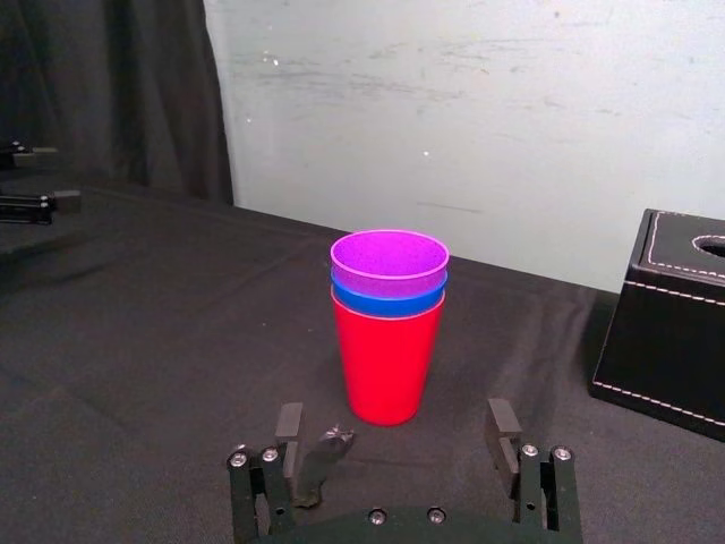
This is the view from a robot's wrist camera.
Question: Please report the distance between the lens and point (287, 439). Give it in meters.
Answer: roughly 0.159 m

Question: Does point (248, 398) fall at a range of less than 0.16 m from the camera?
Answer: nope

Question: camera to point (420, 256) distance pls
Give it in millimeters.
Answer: roughly 260 mm

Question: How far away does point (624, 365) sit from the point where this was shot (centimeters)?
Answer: roughly 27.1 cm

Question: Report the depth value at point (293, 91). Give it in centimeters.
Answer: roughly 84.8 cm

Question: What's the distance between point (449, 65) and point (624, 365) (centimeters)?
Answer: roughly 57.1 cm

